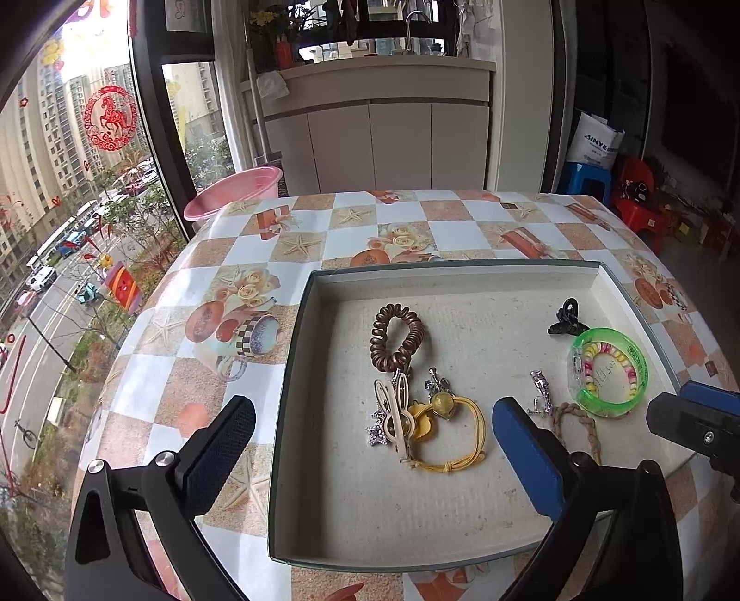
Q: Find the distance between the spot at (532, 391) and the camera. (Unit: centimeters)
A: 17.4
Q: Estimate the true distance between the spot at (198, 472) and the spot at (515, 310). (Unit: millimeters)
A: 246
